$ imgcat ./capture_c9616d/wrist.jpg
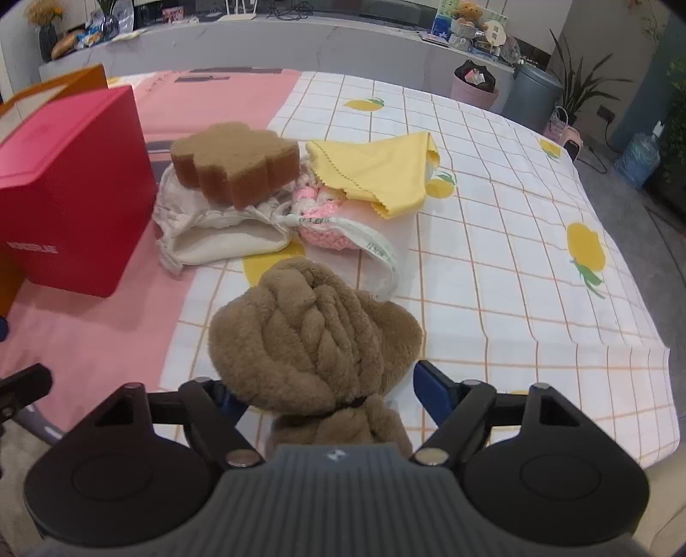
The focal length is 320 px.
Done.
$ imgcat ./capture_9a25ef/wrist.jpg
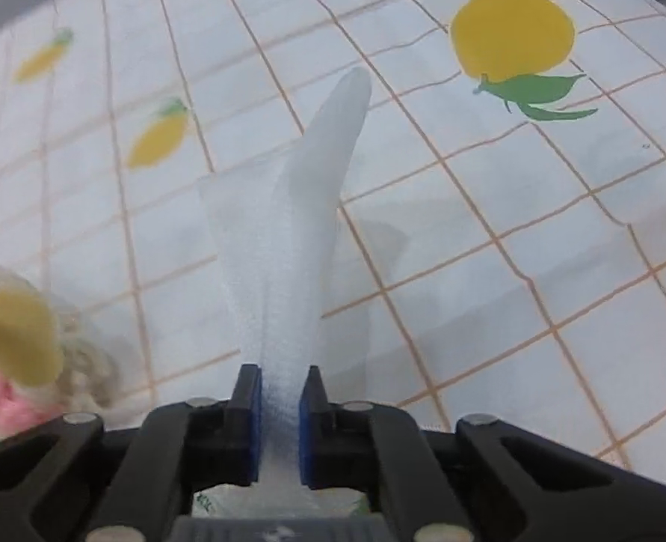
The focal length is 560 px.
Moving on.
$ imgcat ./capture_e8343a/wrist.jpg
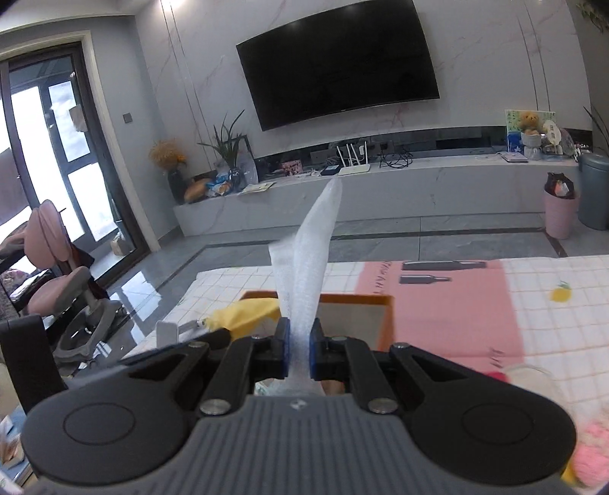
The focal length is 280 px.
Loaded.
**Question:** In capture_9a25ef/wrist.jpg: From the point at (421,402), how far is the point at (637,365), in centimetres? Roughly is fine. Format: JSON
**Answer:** {"result_cm": 8}

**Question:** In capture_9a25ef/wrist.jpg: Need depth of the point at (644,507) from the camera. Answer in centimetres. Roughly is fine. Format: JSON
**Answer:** {"result_cm": 6}

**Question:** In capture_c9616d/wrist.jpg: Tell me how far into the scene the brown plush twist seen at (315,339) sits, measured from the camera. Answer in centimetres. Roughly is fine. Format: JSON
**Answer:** {"result_cm": 10}

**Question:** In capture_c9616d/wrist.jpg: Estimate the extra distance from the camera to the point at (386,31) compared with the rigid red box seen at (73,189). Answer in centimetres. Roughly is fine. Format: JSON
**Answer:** {"result_cm": 104}

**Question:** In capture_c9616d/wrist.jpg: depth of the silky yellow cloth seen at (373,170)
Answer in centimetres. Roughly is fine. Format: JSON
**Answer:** {"result_cm": 23}

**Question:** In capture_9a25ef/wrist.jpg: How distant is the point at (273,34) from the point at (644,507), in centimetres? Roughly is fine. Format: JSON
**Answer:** {"result_cm": 32}

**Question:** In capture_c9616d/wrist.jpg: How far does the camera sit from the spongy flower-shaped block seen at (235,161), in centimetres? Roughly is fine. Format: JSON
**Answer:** {"result_cm": 21}

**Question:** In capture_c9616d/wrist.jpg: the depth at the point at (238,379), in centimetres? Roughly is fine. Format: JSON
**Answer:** {"result_cm": 9}

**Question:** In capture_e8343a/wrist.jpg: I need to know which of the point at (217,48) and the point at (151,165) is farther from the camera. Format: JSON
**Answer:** {"result": "point at (151,165)"}

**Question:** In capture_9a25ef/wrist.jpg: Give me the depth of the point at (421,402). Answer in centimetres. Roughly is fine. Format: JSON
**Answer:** {"result_cm": 19}

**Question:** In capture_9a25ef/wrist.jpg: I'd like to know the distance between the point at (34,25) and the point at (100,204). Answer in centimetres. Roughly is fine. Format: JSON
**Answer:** {"result_cm": 28}

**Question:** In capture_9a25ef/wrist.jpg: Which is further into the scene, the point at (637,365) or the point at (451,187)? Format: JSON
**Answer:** {"result": "point at (451,187)"}

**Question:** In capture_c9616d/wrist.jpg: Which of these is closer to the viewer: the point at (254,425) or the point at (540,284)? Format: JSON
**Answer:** {"result": "point at (254,425)"}

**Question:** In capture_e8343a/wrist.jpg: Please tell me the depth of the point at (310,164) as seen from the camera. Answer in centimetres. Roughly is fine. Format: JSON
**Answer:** {"result_cm": 195}

